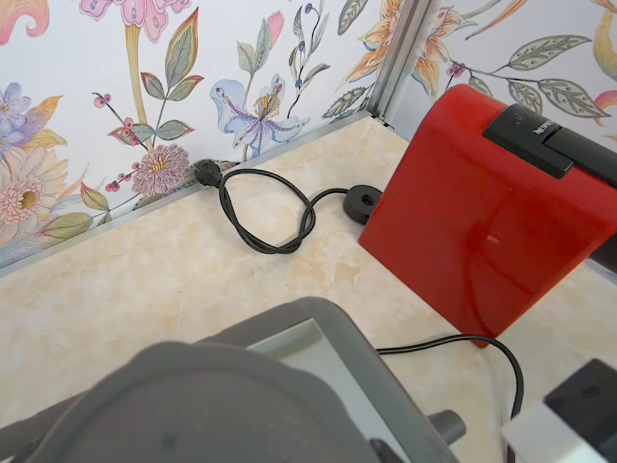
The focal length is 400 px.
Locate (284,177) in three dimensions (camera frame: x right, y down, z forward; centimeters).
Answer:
(-4.3, -7.8, 62.3)

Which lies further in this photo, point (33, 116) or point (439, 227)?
point (439, 227)

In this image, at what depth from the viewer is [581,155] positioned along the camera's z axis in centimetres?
41.2

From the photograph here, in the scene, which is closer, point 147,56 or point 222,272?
point 147,56

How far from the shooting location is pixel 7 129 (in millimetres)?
338

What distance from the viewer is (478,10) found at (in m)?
0.689

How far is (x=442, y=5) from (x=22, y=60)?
637mm

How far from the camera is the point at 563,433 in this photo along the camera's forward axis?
171 millimetres

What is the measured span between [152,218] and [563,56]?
1.938 feet

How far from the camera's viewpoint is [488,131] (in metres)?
0.431

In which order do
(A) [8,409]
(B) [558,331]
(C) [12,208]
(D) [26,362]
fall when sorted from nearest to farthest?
(A) [8,409] → (D) [26,362] → (C) [12,208] → (B) [558,331]

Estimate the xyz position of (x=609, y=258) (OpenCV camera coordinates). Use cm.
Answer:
(24.3, 2.2, 41.4)

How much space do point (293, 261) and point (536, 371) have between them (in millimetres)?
281

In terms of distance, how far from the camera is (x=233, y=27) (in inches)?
18.97

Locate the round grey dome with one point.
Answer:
(185, 422)

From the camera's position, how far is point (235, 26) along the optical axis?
0.484 m

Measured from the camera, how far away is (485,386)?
476 mm

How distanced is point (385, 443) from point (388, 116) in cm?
79.7
